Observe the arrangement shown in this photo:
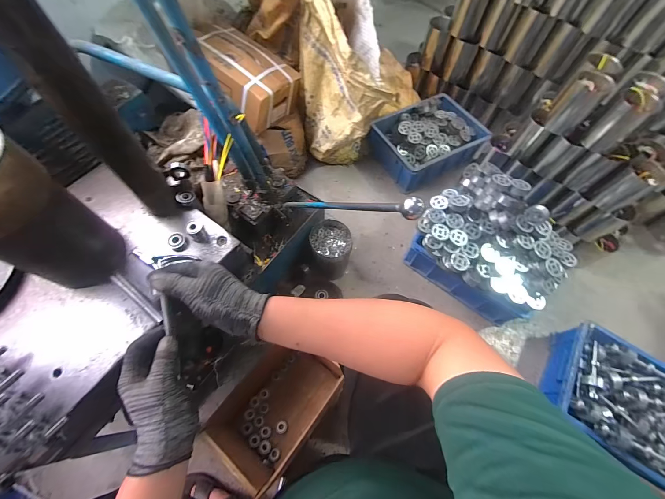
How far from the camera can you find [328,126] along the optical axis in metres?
1.02

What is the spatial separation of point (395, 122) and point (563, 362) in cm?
104.2

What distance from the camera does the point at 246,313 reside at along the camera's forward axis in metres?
0.36

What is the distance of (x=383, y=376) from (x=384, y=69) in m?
1.38

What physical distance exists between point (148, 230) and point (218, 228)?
5.86 inches

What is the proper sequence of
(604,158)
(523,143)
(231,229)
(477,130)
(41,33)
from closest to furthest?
(41,33) → (231,229) → (604,158) → (523,143) → (477,130)

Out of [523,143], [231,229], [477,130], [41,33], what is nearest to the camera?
[41,33]

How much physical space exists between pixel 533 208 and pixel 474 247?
0.582 ft

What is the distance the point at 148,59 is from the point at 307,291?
87.0 cm

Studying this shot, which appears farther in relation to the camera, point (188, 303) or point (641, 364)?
point (641, 364)

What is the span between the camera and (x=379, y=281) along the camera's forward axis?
104.3 centimetres

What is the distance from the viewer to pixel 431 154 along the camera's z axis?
1.16m

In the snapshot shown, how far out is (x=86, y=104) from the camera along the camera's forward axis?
400 millimetres

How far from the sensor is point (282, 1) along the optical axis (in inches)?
33.40

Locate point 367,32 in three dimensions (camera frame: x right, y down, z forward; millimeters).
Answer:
(106, -645, 867)

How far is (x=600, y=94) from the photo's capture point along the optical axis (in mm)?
756

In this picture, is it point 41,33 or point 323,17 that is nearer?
point 41,33

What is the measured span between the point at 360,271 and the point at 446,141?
2.170 feet

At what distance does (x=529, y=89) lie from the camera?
115.6 centimetres

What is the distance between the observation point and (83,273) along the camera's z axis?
501 mm

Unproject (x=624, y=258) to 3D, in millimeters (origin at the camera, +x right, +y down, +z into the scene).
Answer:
(1129, 33, 1124)

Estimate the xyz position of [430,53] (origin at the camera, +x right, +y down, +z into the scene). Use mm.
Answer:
(440, -881, 1305)
